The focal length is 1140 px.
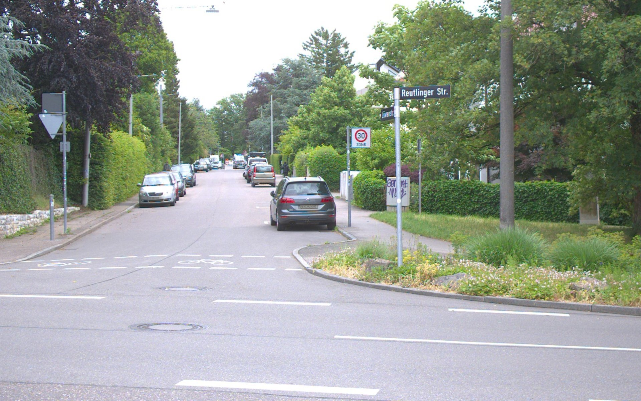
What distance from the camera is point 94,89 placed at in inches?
1702

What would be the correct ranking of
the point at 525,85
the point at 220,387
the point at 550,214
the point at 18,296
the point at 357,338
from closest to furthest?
the point at 220,387
the point at 357,338
the point at 18,296
the point at 525,85
the point at 550,214

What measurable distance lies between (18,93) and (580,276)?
21.8 m

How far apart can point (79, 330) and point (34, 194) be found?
1122 inches

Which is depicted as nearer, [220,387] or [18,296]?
[220,387]

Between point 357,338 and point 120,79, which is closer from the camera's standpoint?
point 357,338

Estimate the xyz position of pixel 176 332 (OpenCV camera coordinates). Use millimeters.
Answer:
(-1447, 1384, 11687)

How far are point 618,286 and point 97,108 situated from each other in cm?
3126

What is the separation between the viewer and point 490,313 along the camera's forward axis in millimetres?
14275

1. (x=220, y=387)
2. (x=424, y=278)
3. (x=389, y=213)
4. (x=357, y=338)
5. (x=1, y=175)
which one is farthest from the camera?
(x=389, y=213)

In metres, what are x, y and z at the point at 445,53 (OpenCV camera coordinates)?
(3.63, -4.06, 32.76)

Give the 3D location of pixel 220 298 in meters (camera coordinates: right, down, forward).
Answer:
(-1.30, 1.34, 15.21)

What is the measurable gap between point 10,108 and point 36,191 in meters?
4.44

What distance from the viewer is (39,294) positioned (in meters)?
15.5

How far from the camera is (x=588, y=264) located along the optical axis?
15.9 metres

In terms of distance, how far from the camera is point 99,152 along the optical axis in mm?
49066

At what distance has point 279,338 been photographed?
37.0 feet

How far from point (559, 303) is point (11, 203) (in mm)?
22952

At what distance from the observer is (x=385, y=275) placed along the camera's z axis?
701 inches

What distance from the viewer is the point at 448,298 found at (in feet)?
53.0

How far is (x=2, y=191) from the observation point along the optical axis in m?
33.8

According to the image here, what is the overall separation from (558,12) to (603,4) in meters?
4.28

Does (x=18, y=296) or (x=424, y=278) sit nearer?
(x=18, y=296)
